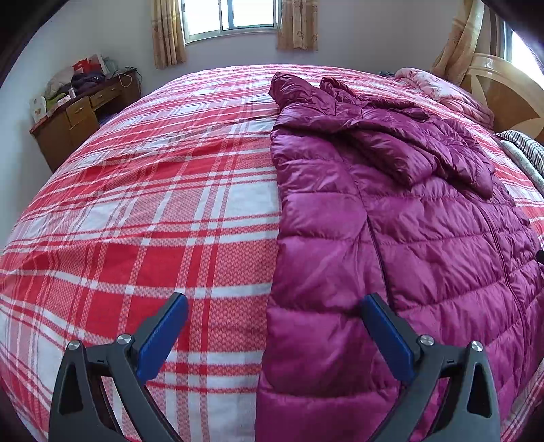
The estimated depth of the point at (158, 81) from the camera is 60.4 inches.
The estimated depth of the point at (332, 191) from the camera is 6.3 inches.
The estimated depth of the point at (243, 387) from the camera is 3.7 inches.
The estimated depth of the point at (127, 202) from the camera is 7.0 inches.
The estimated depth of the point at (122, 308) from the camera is 4.4 inches.
